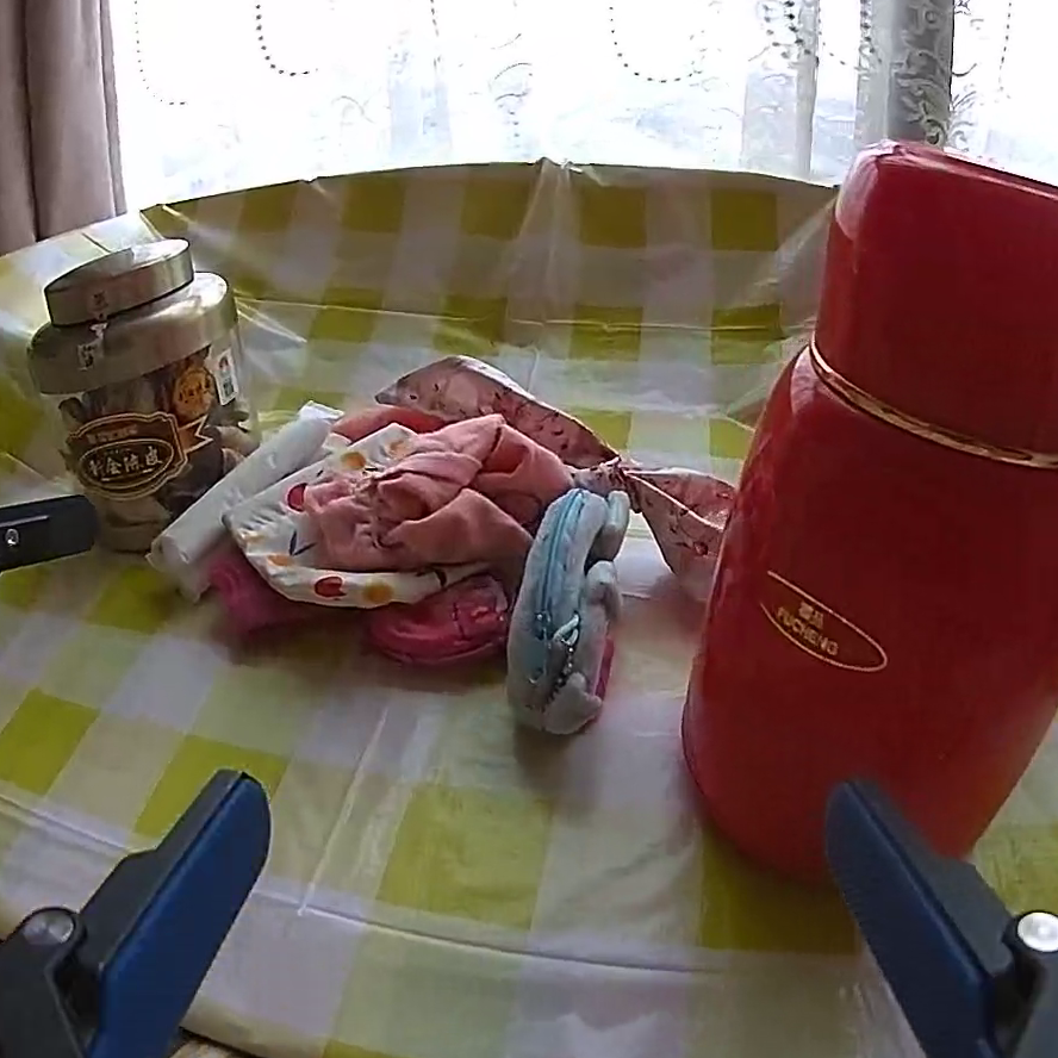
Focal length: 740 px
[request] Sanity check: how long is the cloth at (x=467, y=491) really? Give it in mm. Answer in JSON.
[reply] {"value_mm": 127}
